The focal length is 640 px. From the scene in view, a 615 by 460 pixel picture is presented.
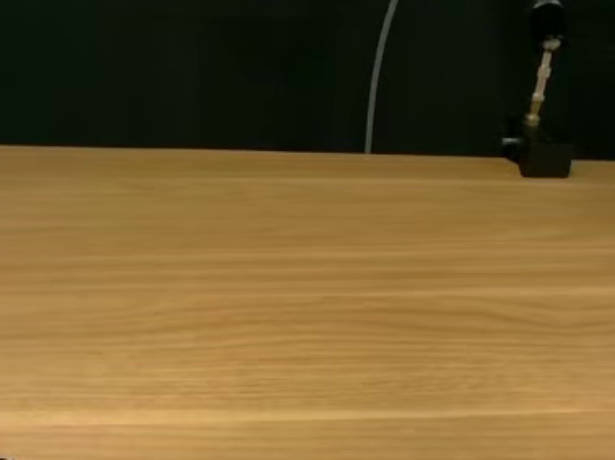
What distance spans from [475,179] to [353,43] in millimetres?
207

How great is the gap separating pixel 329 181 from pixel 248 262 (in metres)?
0.15

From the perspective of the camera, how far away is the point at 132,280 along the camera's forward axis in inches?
15.84

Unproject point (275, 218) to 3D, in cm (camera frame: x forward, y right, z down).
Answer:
(48.9, -2.4, -0.8)

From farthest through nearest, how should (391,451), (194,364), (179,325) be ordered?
(179,325)
(194,364)
(391,451)

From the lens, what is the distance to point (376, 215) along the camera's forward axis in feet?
1.66

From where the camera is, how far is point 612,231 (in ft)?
1.64

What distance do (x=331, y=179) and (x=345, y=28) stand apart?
19.9 cm

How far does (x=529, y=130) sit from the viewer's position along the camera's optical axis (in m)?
0.61

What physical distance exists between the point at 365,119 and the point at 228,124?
0.15 metres

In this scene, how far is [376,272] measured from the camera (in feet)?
1.41

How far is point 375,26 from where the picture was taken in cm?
67.1

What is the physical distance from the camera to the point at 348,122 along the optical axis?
718 mm

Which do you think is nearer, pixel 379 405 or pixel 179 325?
pixel 379 405

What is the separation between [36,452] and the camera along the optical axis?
277 millimetres

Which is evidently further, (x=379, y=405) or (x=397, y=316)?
(x=397, y=316)

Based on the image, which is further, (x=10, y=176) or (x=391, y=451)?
(x=10, y=176)

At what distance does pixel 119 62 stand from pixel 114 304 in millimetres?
377

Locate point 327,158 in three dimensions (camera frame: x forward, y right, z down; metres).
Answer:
(0.605, 0.019, -0.067)

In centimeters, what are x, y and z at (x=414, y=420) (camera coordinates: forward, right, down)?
(30.7, 5.2, 9.4)

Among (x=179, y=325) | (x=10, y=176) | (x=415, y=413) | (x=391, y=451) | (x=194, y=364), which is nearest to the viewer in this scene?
(x=391, y=451)

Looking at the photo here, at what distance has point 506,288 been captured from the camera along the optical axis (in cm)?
41.8

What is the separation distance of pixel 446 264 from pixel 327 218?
0.10 metres
